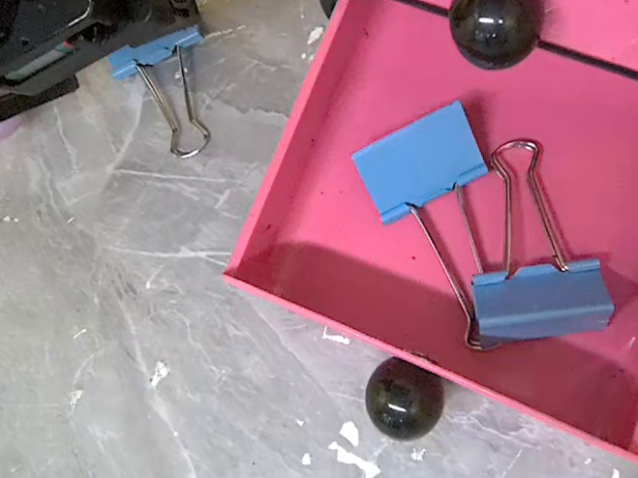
Camera-to-spot at pixel (583, 91) range (cm)? Tell me briefly.

Estimated at 27.4 cm.

Give an estimate of the distance between the spot at pixel (569, 403) and the spot at pixel (81, 222). [cm] Tell me briefly.

Estimated: 25.3 cm.

the spot at pixel (551, 320) further from lens than the spot at pixel (81, 222)

no

The spot at pixel (430, 67) to the spot at pixel (551, 320), how far (cm)? Tell me briefly.

Straight line: 12.4 cm.

Is the spot at pixel (569, 403) further back in the scene than the spot at pixel (430, 67)?

no

